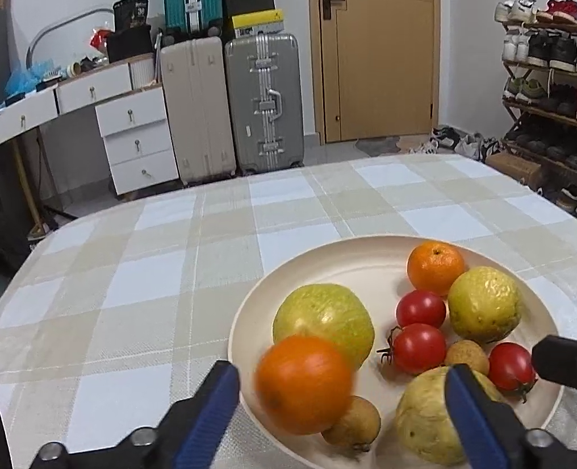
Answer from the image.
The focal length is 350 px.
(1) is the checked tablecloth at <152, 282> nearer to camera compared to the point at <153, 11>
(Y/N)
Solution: Y
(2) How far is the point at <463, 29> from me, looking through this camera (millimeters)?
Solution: 2159 mm
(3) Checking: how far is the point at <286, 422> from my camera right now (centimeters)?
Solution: 14.2 cm
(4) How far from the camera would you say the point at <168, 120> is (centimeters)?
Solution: 185.1 cm
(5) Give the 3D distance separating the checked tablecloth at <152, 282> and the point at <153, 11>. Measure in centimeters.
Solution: 215.8 cm
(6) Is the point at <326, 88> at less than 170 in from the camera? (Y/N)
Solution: Y
